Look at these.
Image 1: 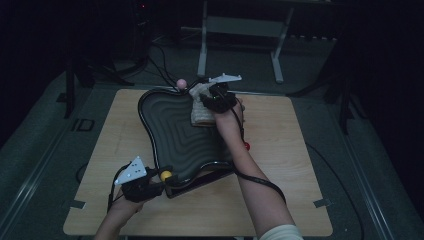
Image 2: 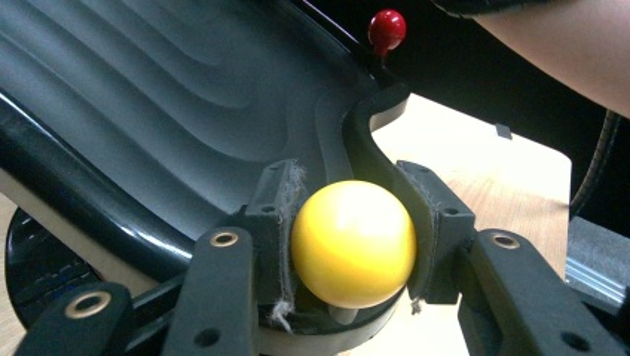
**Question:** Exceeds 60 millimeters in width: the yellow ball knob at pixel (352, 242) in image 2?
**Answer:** no

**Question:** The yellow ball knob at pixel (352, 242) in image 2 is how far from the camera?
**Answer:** 77 millimeters

